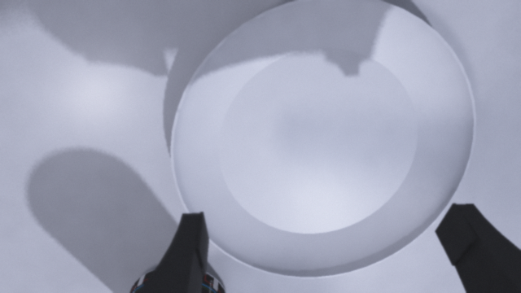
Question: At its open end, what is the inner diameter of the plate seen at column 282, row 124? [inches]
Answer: 6 in

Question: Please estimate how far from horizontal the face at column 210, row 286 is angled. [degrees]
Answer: 90°

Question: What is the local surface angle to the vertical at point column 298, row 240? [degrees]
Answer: 67°

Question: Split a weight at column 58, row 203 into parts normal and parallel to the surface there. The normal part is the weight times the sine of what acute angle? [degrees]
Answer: 90°

